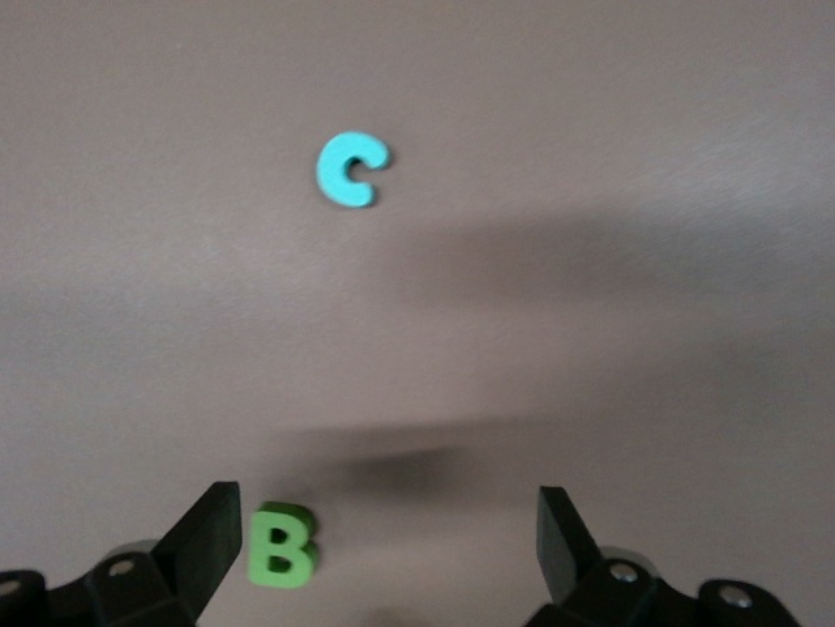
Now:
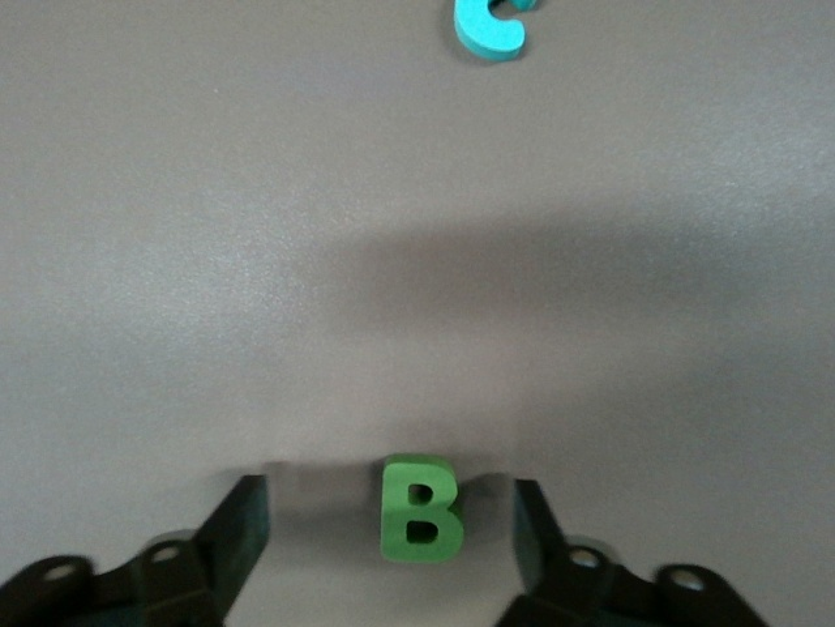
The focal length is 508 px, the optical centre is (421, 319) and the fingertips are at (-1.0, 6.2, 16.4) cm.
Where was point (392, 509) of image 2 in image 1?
[257, 546]
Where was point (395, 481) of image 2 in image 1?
[260, 524]
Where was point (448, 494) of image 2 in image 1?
[299, 537]
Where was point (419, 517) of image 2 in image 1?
[278, 553]
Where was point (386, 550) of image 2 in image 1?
[254, 576]
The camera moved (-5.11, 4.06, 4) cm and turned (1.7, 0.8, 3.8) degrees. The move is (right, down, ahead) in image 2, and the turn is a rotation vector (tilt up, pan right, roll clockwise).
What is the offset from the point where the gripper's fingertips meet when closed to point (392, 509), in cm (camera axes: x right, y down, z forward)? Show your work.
Same point in image 1: (257, 546)
Lens distortion: small
Corrected for the turn = (257, 546) rotated by (-1.7, -0.8, -3.8) degrees = (263, 576)
Disparity in x = 263 - 392 = -129 px
Pixels from centre = 263 - 421 = -158 px
Depth = (focal length * move right - pixels from centre * move ahead) / disparity = (508 * (-5.11) - (-158) * 4) / (-129) = (-2595.88 - (-632)) / (-129) = -1963.88 / (-129) = 15.2 cm
Right of the camera = (x - centre x) * depth / focal length = (392 - 421) * 15.2 / 508 = -0.9 cm
Down from the camera = (y - centre y) * depth / focal length = (509 - 319) * 15.2 / 508 = 5.7 cm
Offset = (right, down, depth) - fingertips = (-0.9, 5.7, 15.2) - (-1.0, 6.2, 16.4) = (0.1, -0.5, -1.2) cm
Would the fingertips close on that exact spot? yes
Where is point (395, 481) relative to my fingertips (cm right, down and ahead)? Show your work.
Same point in image 1: (260, 524)
Lens distortion: small
Corrected for the turn = (260, 524) rotated by (-1.7, -0.8, -3.8) degrees = (265, 553)
Disparity in x = 265 - 395 = -130 px
Pixels from centre = 265 - 421 = -156 px
Depth = (focal length * move right - pixels from centre * move ahead) / disparity = (508 * (-5.11) - (-156) * 4) / (-130) = (-2595.88 - (-624)) / (-130) = -1971.88 / (-130) = 15.2 cm
Right of the camera = (x - centre x) * depth / focal length = (395 - 421) * 15.2 / 508 = -0.8 cm
Down from the camera = (y - centre y) * depth / focal length = (481 - 319) * 15.2 / 508 = 4.8 cm
Offset = (right, down, depth) - fingertips = (-0.8, 4.8, 15.2) - (-1.0, 6.2, 16.4) = (0.2, -1.4, -1.2) cm
Would the fingertips close on that exact spot? maybe
